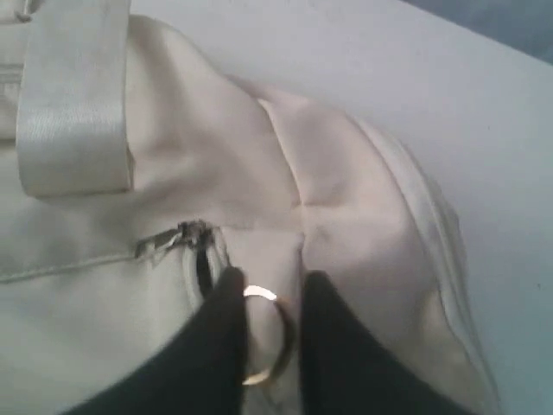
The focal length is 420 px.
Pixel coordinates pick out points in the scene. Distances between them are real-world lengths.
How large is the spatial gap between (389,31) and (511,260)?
169mm

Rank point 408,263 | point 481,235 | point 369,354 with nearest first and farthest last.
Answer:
point 369,354 < point 408,263 < point 481,235

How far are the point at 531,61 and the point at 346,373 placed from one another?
0.302 m

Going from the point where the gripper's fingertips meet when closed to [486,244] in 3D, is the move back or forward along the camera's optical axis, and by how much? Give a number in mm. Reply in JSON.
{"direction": "forward", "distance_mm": 146}

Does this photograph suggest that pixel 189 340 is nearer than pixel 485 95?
Yes

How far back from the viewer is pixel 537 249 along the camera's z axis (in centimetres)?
26.8

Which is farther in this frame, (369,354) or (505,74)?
(505,74)

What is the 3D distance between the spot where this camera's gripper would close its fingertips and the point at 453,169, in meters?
0.198

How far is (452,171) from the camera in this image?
275 mm

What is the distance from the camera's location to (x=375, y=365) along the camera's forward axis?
0.074 m

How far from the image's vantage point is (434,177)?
27.3 cm

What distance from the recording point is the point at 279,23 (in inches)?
11.32

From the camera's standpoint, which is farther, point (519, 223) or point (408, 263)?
point (519, 223)

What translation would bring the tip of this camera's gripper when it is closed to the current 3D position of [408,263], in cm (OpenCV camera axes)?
(4.8, -0.5, 3.3)

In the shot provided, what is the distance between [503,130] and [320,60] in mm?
129

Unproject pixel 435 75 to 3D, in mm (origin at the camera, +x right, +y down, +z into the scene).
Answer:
(108, -76, 288)

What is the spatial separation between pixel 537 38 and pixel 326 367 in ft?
1.047

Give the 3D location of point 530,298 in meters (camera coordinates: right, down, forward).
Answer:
(0.155, 0.067, 0.261)

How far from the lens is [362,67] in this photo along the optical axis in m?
0.287

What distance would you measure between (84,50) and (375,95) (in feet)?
0.591

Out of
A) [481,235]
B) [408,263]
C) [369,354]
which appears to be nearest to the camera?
[369,354]

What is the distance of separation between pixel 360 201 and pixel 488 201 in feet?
0.483

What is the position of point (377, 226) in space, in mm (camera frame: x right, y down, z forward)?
(37, 14, 157)

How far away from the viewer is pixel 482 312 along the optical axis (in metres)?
0.258

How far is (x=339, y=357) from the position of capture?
0.250ft

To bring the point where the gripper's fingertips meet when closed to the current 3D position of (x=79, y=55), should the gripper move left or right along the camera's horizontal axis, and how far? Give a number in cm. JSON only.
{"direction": "left", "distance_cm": 7.9}

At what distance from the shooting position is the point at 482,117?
284 millimetres
